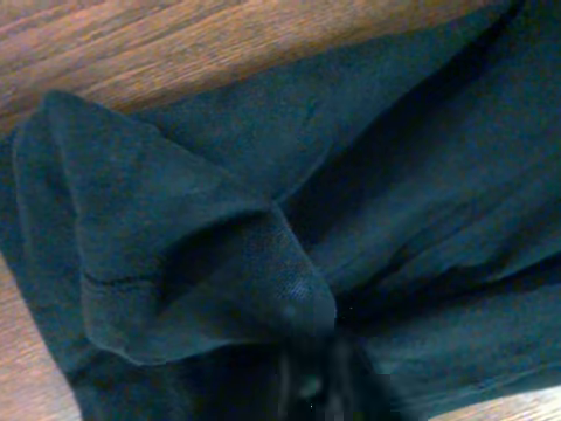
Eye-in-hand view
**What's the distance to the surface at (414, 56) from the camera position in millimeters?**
116

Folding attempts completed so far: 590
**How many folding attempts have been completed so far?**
590 attempts

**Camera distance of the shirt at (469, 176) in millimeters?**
121

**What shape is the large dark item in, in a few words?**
Irregular, folded and wrinkled

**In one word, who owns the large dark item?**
Unknown

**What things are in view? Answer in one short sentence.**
A dark blue-green piece of cloth lies on a brown wood-grain surface, with a blurry dark shape at the bottom edge.

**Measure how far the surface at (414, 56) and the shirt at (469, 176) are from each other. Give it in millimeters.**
43

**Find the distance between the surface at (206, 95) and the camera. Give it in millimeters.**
123

